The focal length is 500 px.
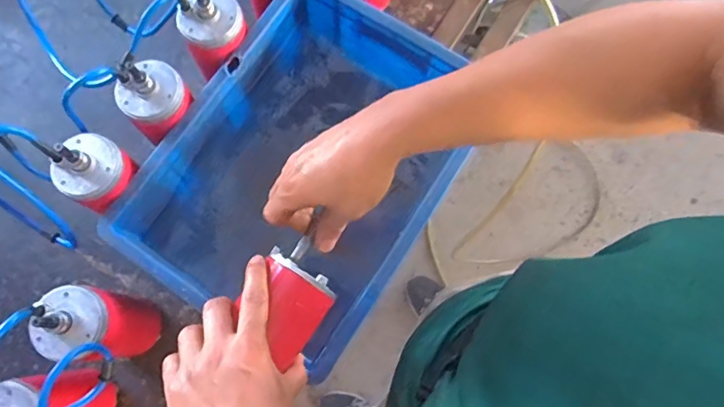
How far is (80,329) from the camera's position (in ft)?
1.575

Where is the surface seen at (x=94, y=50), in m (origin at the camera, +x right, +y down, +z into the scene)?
(-0.399, -0.228, 0.728)

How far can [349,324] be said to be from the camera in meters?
0.516

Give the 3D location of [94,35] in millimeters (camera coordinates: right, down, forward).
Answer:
(-404, -253, 735)

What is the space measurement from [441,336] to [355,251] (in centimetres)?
18.4

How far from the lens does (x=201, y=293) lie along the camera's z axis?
1.706 feet

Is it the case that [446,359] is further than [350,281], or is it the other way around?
[350,281]

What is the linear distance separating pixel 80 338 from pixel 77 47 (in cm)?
46.8

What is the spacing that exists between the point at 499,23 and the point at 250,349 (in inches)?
24.15

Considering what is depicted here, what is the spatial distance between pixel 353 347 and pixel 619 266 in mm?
1147

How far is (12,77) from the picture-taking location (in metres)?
0.729

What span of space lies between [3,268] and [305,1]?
54.7 cm

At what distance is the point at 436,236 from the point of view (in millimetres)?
1414

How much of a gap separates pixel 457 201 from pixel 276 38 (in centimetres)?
91.8

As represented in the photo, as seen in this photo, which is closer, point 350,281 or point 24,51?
point 350,281

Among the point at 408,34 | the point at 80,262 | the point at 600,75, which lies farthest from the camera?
the point at 80,262

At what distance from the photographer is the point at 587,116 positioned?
0.374 metres

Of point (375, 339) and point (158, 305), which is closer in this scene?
point (158, 305)

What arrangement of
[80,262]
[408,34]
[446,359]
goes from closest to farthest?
[446,359]
[408,34]
[80,262]

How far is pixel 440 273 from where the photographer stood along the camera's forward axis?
1.414m

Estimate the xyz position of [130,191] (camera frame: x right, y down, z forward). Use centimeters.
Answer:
(-25.9, -1.3, 54.5)

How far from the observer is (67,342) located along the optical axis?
1.548 ft

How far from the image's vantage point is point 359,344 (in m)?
1.367
